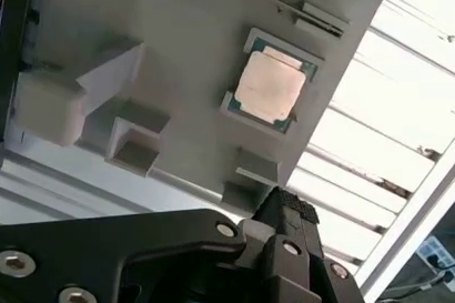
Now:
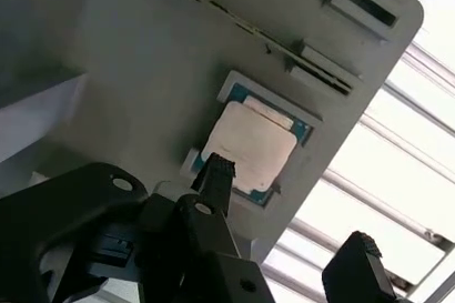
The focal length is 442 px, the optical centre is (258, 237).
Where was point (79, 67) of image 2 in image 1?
[139, 37]
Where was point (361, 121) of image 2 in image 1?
[355, 59]
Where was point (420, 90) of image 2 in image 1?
[399, 29]
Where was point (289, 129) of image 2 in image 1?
[299, 69]
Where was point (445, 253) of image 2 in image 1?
[434, 163]
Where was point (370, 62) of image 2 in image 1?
[356, 10]
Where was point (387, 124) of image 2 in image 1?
[376, 59]
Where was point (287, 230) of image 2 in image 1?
[305, 153]
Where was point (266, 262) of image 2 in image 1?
[290, 182]
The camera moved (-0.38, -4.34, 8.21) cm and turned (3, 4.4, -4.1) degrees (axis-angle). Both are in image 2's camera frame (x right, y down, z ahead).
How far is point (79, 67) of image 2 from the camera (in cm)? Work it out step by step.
In image 1: (139, 37)
Lens distortion: small
Without the rotation = (139, 37) rotated by (-3, -4.4, 4.1) degrees = (119, 51)
Shift in x = 119 - 79 = 40 px
Pixels from centre = 119 - 258 = -139 px
Depth = (focal length · move right - pixels from centre · move ahead) / shift = (442 · (-0.38) - (-139) · 8.21) / 40 = (-167.96 - (-1141.19)) / 40 = 973.23 / 40 = 24.3 cm
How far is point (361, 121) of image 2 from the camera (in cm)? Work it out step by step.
In image 1: (355, 59)
Lens distortion: small
Without the rotation = (355, 59) rotated by (-3, -4.4, 4.1) degrees = (330, 94)
Shift in x = 330 - 361 = -31 px
Pixels from centre = 330 - 258 = 72 px
Depth = (focal length · move right - pixels from centre · move ahead) / shift = (442 · (-0.38) - 72 · 8.21) / (-31) = (-167.96 - 591.12) / (-31) = -759.08 / (-31) = 24.5 cm
